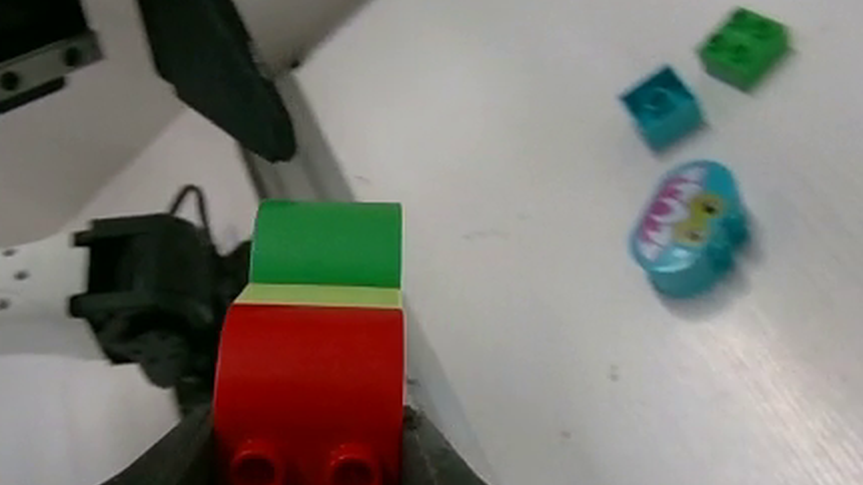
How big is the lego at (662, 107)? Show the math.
True span ≈ 3.7 cm
Endpoints: (646, 80), (680, 136)
Apparent span = sqrt((680 - 646)^2 + (136 - 80)^2) = 66 px
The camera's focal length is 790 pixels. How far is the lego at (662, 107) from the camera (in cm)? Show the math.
Distance from the camera = focal length * true span / apparent span = 790 * 3.7 / 66 = 44.3 cm
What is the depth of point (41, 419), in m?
0.696
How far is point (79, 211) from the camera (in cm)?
77.6
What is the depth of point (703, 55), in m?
0.424
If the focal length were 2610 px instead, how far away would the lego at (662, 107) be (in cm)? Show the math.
Distance from the camera = focal length * true span / apparent span = 2610 * 3.7 / 66 = 146.3 cm
